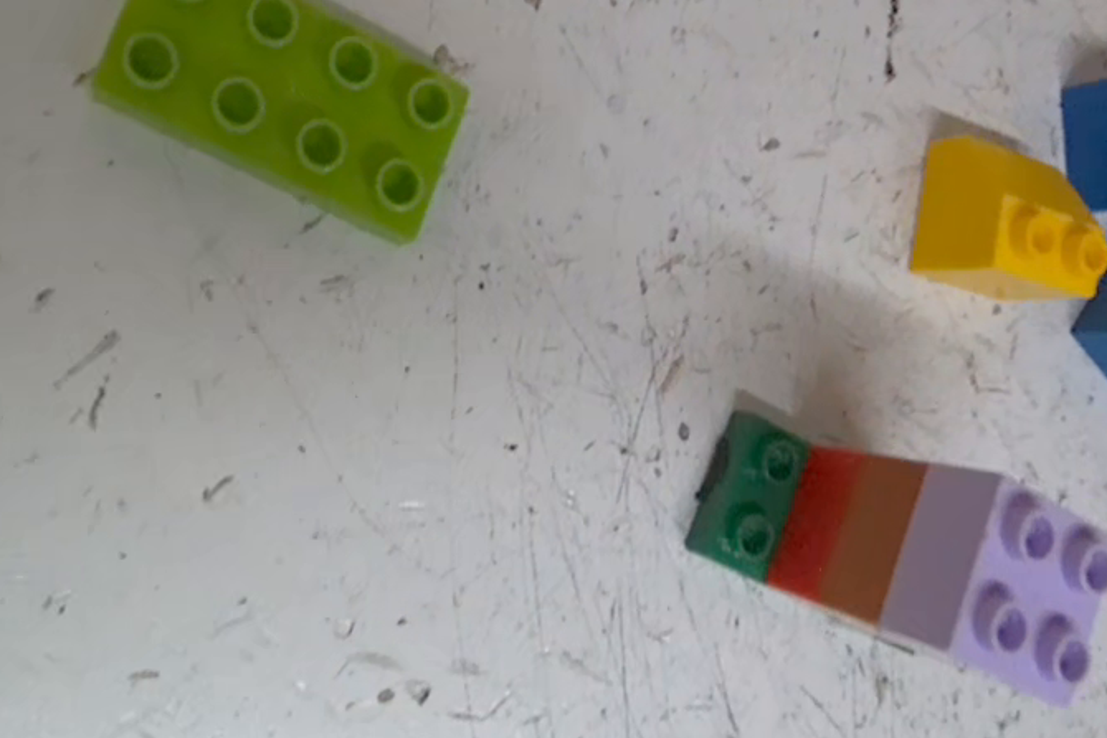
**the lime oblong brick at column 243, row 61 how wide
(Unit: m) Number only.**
0.033

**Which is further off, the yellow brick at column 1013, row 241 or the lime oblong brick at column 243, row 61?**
yellow brick

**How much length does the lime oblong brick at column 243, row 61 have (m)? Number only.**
0.063

